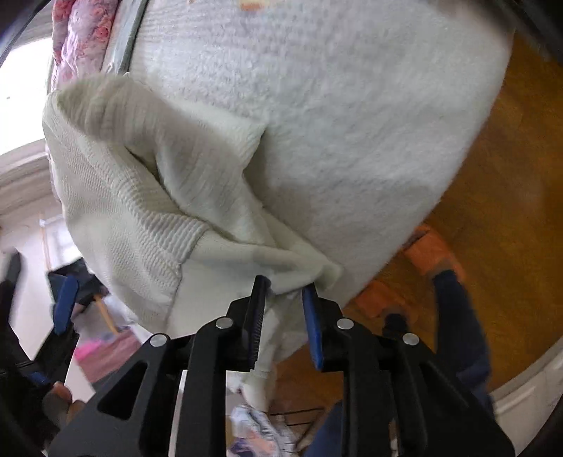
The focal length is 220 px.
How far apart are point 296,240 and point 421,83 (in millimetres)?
106

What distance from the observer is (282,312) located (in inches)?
4.77

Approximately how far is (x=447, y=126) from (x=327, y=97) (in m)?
0.062

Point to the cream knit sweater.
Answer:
(147, 196)

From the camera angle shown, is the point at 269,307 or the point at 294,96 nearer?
the point at 294,96

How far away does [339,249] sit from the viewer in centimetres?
12.3

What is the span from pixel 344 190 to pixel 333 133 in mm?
30

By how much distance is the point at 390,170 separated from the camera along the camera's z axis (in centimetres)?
9.2

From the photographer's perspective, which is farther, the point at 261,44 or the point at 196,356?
the point at 261,44

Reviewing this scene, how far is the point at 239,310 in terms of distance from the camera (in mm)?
89

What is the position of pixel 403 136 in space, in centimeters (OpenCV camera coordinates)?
(5.6, -4.3, 8.3)

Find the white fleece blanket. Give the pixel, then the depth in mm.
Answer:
[334,123], 87 mm

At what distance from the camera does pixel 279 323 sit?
123mm

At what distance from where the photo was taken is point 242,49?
87 mm

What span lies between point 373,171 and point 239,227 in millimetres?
74

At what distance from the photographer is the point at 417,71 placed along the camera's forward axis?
2.45 inches

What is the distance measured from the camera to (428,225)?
48.7 cm

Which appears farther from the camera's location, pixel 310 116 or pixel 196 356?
pixel 310 116

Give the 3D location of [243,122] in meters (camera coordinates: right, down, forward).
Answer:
(-0.022, -0.059, 0.109)
